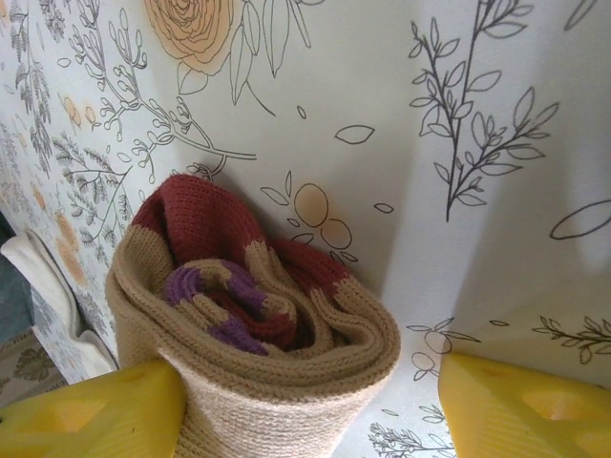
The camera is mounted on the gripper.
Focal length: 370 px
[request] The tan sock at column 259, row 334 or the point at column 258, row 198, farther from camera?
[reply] The point at column 258, row 198.
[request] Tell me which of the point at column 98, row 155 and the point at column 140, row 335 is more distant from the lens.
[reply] The point at column 98, row 155.
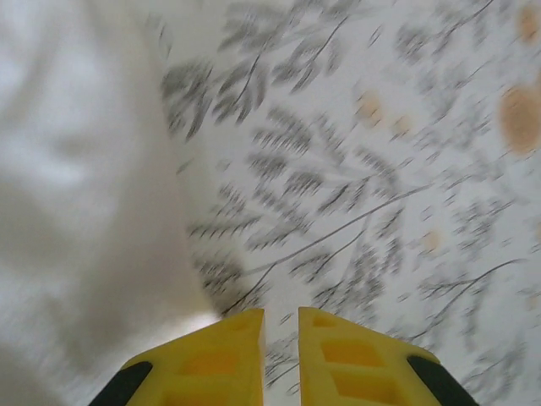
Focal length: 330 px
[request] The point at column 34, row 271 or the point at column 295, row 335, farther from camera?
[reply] The point at column 295, row 335.
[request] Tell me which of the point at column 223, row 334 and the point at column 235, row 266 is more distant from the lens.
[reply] The point at column 235, row 266.
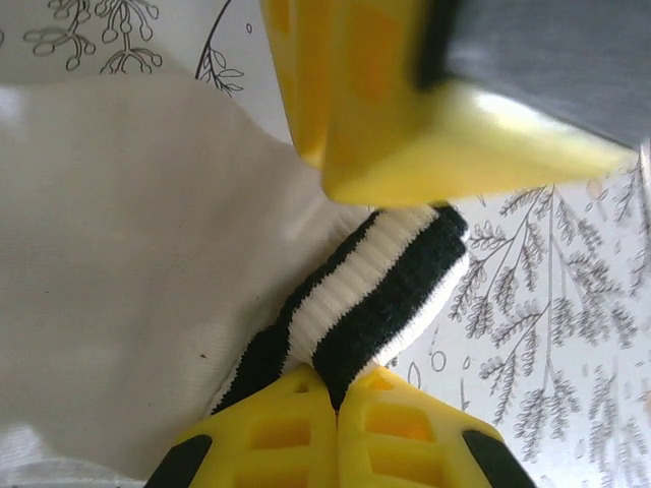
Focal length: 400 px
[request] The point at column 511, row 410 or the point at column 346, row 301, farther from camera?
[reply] The point at column 511, row 410.
